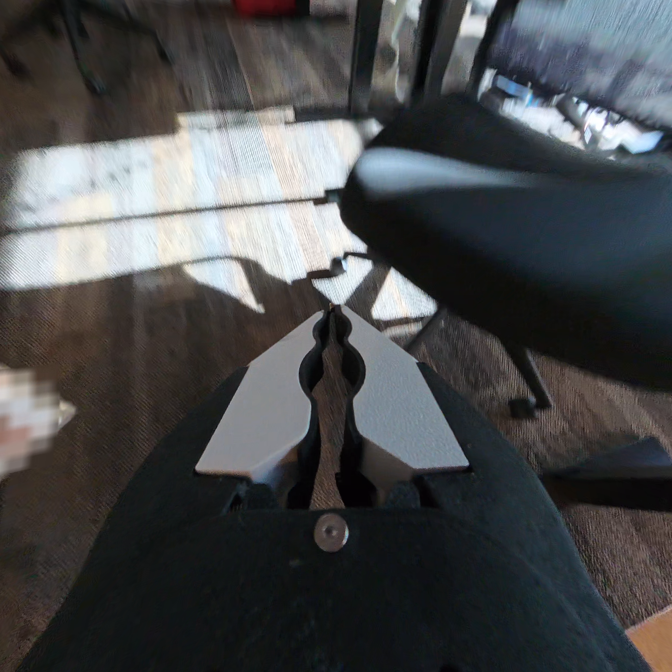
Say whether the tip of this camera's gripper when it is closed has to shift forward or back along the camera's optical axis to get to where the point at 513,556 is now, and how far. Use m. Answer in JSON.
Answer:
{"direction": "back", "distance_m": 0.106}

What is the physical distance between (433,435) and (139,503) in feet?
0.22

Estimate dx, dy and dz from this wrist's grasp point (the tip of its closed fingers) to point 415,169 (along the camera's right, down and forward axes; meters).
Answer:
(0.116, -0.226, 0.251)

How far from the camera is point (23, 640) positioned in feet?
1.64

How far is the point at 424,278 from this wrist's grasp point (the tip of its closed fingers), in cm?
26.6

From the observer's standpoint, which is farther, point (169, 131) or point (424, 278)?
point (169, 131)

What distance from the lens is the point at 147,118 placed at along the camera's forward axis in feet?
3.85

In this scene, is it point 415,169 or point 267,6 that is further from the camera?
point 267,6

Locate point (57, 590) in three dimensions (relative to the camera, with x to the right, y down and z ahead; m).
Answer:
(-0.526, 0.481, 0.533)

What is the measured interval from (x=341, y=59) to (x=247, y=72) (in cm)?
51.5

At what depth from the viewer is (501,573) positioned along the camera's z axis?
45 millimetres

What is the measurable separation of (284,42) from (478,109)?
1.68m

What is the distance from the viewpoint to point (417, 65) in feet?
1.21

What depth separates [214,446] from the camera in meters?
0.07

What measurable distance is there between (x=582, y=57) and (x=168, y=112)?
1424mm

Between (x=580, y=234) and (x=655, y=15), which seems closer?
(x=580, y=234)

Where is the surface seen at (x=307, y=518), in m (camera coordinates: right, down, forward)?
(-0.005, 0.034, 0.052)

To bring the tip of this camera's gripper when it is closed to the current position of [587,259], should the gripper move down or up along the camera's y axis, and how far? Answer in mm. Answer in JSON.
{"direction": "up", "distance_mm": 82}

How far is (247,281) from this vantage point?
0.86m

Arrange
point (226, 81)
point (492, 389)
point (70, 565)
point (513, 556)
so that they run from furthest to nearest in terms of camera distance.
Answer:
point (226, 81), point (492, 389), point (70, 565), point (513, 556)

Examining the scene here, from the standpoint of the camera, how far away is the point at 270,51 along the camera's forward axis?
1495 millimetres

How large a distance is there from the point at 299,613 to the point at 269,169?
4.166ft

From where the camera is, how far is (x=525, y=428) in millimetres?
717

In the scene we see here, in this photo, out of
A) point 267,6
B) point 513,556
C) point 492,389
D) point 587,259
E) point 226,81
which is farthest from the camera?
point 267,6

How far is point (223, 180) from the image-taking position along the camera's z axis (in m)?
1.04

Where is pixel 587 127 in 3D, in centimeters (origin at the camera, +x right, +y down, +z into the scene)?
(70.7, -58.8, 79.4)

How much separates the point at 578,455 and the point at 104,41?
2626mm
